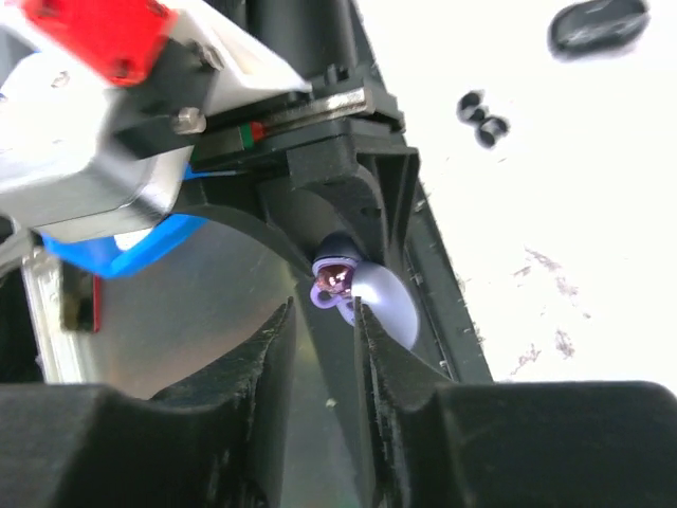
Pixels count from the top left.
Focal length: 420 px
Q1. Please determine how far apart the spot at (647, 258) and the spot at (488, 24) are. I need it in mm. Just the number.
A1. 231

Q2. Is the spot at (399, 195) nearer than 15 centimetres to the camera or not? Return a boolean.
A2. false

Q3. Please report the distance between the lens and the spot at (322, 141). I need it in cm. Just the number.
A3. 12.4

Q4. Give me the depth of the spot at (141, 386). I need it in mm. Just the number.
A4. 536

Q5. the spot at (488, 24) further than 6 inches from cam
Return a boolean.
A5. true

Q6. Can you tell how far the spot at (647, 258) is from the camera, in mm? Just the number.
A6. 307

